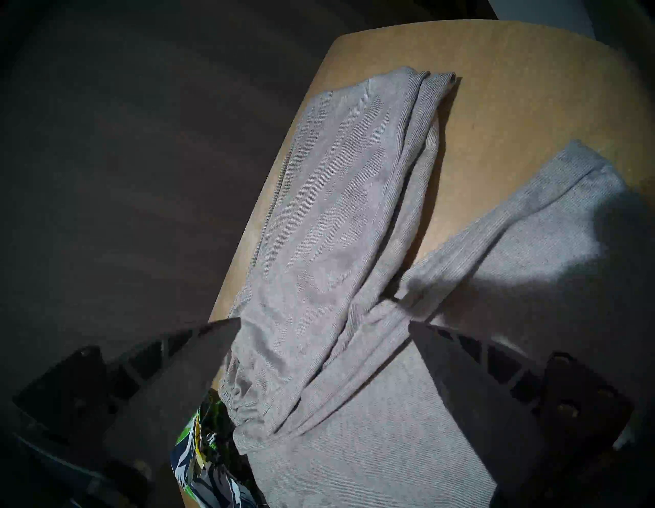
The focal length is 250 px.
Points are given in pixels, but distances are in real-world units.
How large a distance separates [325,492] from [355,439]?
0.077 m

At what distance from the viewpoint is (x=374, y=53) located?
29.5 centimetres

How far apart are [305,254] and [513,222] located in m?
0.213

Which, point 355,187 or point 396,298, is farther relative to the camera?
point 355,187

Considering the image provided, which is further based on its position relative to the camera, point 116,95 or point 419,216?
point 116,95

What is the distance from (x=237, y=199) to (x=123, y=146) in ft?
1.381

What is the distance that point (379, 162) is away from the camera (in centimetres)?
23.9

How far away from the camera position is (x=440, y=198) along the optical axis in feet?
0.661

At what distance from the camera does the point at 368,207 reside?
24.3cm

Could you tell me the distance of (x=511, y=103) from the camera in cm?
16.6

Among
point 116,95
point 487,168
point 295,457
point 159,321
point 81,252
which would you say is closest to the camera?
point 487,168

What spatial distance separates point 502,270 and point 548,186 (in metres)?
0.058

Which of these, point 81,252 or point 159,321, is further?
point 159,321

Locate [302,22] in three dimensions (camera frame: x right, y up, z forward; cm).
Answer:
(-7.0, 76.8, 71.8)

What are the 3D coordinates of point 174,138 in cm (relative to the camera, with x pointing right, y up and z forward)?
(-48.0, 36.9, 74.0)

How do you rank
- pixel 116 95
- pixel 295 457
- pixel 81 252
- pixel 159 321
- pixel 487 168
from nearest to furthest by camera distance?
pixel 487 168
pixel 295 457
pixel 116 95
pixel 81 252
pixel 159 321

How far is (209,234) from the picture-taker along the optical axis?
3.213ft

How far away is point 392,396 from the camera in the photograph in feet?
0.623

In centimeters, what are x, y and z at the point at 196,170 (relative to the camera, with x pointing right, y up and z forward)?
(-44.4, 28.7, 82.8)

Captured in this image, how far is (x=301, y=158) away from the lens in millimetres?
346

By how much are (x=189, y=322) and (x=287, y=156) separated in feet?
3.589

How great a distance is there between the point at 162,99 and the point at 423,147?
0.822 m

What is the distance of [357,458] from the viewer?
0.627 ft
